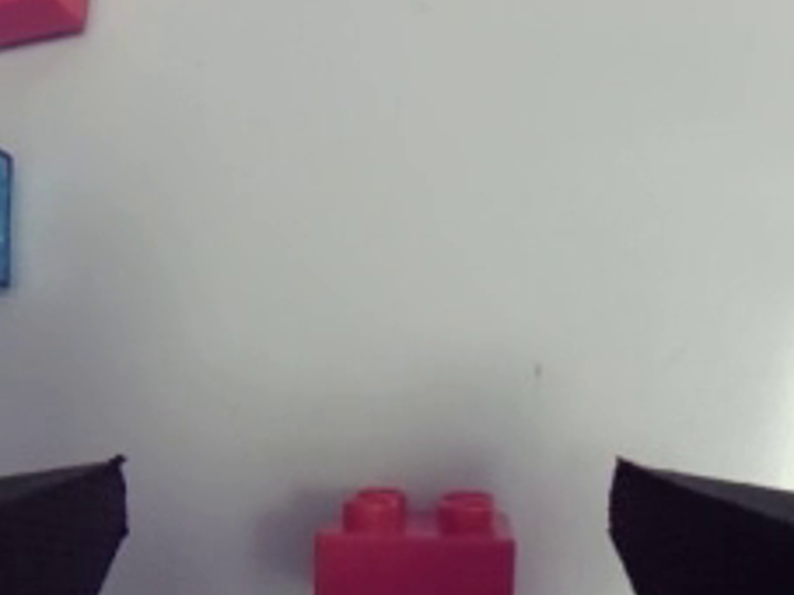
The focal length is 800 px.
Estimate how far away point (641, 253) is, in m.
0.152
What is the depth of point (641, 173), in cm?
15.5
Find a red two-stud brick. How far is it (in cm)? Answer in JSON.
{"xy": [417, 568], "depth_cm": 11.8}
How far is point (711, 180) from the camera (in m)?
0.153
